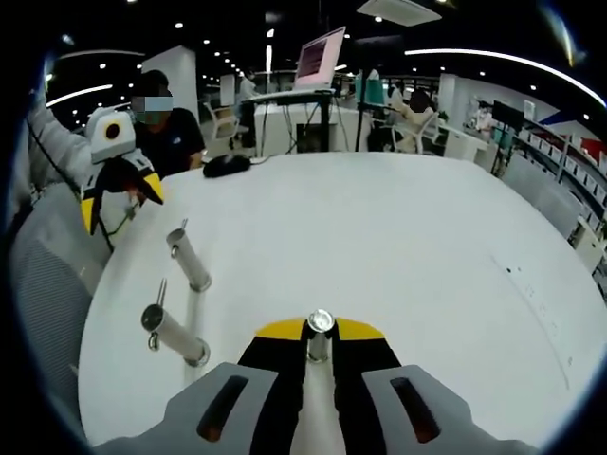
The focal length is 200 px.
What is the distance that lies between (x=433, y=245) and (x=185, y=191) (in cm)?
44.6

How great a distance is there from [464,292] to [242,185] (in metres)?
0.39

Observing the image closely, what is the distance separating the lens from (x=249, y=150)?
9.499 feet

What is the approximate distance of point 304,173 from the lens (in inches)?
15.55

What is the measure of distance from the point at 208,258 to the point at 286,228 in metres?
0.10

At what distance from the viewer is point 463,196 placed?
14.39 inches

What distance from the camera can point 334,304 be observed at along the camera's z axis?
0.17 m

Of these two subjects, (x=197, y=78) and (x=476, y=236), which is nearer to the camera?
(x=476, y=236)

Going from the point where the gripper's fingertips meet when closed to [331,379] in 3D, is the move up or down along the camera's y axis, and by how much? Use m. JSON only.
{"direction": "down", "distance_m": 0.046}

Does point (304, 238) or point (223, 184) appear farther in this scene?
point (223, 184)

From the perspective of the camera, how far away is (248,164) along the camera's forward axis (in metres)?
0.41

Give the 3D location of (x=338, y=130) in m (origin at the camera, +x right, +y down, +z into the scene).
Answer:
(0.255, -1.004, 1.801)

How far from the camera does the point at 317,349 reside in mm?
114

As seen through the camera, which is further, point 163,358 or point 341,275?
point 341,275

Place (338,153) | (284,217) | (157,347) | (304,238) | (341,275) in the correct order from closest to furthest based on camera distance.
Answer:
(157,347)
(341,275)
(304,238)
(284,217)
(338,153)

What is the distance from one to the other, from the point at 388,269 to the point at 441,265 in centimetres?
7.5

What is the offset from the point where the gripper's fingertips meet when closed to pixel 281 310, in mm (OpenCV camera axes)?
(-31, 7, 40)

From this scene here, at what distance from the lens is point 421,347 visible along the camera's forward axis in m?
0.13

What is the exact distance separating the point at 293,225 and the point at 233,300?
127mm

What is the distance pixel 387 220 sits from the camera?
277 millimetres

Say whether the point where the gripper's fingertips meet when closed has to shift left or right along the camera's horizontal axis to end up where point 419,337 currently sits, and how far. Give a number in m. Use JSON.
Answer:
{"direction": "right", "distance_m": 0.090}

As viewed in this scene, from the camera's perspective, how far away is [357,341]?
8.1cm

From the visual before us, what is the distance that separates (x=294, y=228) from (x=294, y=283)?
0.282 feet

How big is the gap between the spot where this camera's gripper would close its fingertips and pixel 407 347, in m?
0.08

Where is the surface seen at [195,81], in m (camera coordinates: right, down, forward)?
(-2.650, -3.416, 3.030)

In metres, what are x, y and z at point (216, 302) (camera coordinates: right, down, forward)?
(-0.090, 0.067, 0.166)

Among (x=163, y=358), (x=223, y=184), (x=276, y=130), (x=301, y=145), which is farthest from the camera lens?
(x=301, y=145)
